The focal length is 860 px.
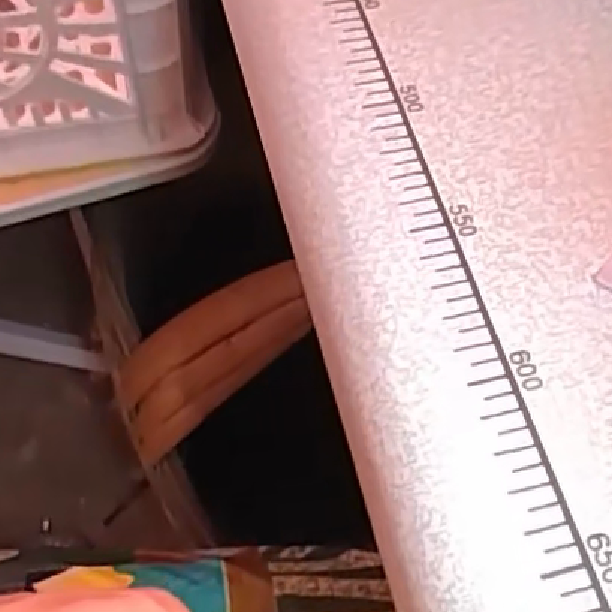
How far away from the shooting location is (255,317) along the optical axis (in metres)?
0.605

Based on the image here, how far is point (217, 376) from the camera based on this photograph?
0.638m

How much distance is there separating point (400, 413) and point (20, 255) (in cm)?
83.7

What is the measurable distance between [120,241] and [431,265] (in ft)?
2.500

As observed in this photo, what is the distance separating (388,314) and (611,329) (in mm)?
61

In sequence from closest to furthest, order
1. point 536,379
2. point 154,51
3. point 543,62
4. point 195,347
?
point 536,379, point 543,62, point 154,51, point 195,347

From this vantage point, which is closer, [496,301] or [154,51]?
[496,301]

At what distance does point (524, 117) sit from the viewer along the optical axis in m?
0.273

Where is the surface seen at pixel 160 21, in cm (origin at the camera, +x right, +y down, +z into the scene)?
(-8.1, -15.9, 47.8)

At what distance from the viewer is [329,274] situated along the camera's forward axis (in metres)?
0.259

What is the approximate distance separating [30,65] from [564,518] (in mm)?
401

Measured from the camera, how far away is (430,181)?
26.0 cm

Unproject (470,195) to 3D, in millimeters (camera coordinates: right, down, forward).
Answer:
(50, -34, 257)

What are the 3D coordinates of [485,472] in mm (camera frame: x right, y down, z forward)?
(45, 41, 216)

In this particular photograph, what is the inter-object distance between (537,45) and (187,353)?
0.418 metres

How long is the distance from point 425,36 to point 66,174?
0.319 m

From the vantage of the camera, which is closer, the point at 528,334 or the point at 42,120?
the point at 528,334

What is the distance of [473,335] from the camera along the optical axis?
0.767 feet

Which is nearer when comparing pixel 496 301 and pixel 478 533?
pixel 478 533

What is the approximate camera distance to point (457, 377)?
22.9 centimetres

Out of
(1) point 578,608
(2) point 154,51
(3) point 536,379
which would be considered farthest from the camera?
(2) point 154,51

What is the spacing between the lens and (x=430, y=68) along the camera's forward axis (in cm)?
28.3

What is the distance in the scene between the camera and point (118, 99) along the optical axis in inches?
20.62
